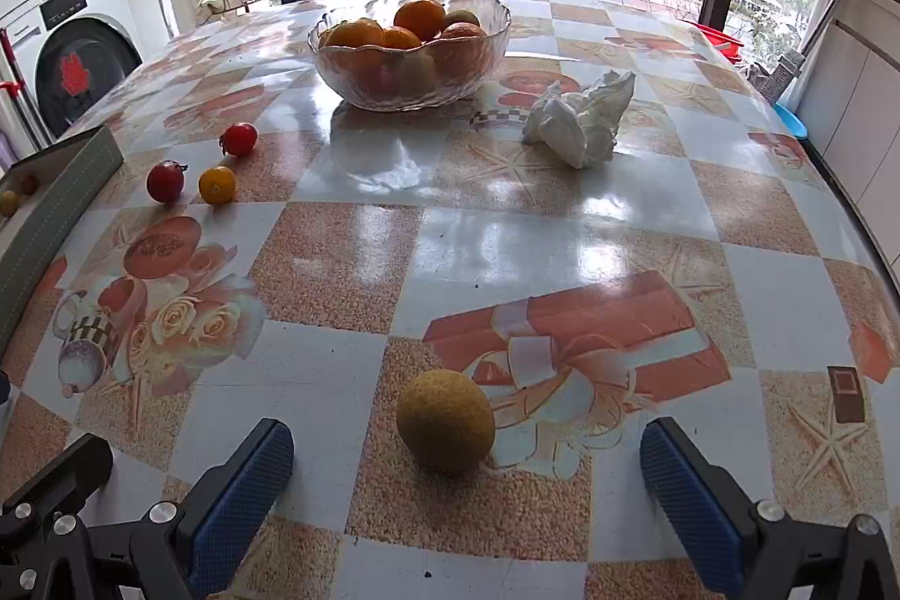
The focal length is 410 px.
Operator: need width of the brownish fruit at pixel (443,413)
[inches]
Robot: 1 inch.
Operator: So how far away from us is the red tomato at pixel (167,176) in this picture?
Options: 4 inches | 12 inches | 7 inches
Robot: 7 inches
